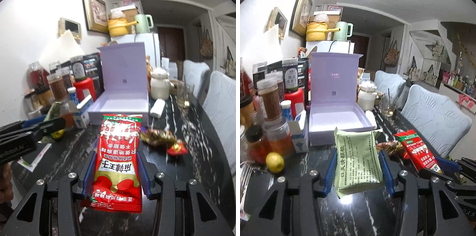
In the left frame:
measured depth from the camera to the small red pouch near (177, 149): 9 inches.
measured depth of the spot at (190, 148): 10 inches.
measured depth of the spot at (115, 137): 5 inches.
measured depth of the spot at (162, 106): 18 inches.
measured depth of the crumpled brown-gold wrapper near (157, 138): 11 inches.
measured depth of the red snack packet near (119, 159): 4 inches.
